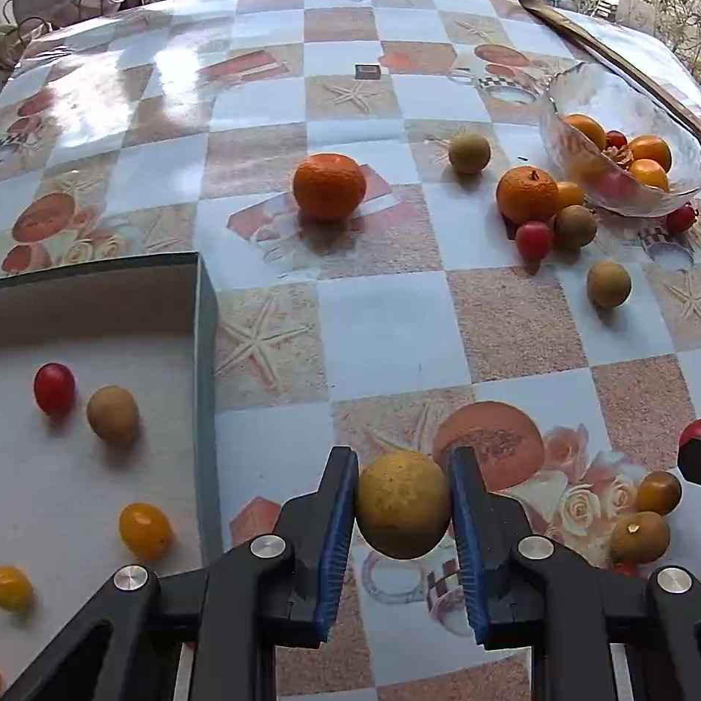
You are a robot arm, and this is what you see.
(1) What's the as-the-crow-flies distance from the tan-yellow round fruit @ 400,500 to the large dimpled orange mandarin @ 326,183 (centimeters)? A rough figure will do.
Solution: The distance is about 17 cm.
(2) The large dimpled orange mandarin @ 326,183 — how wide is it in reality (centimeters)? A rough figure will do.
Solution: Roughly 4 cm.
(3) whats closer to the camera the tan-yellow round fruit @ 400,500 or the large dimpled orange mandarin @ 326,183
Solution: The tan-yellow round fruit is closest.
